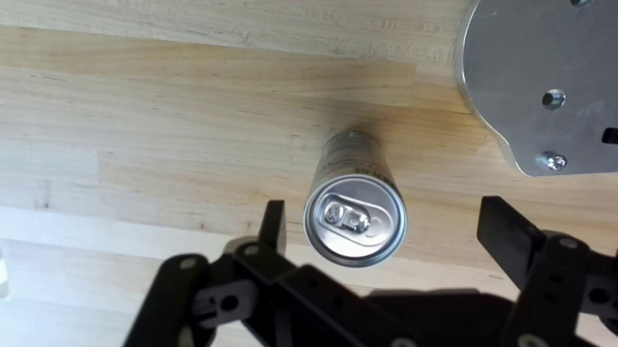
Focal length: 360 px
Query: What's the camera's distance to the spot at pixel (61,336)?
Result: 0.393 m
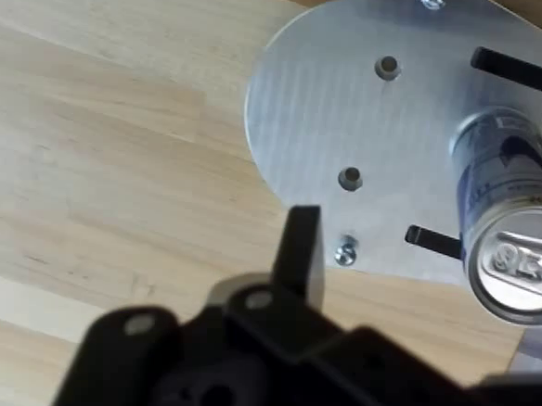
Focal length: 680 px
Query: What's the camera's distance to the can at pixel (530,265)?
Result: 0.249 m
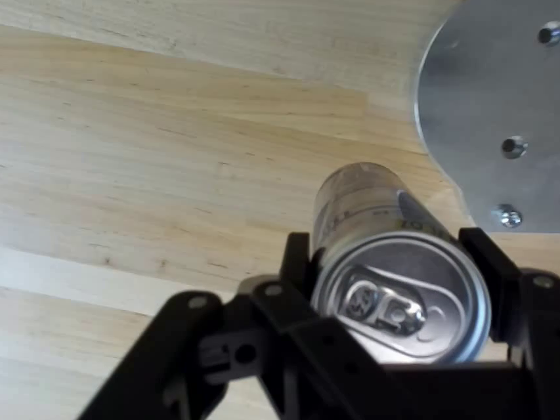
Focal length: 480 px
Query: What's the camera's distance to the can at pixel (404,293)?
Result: 0.137 m
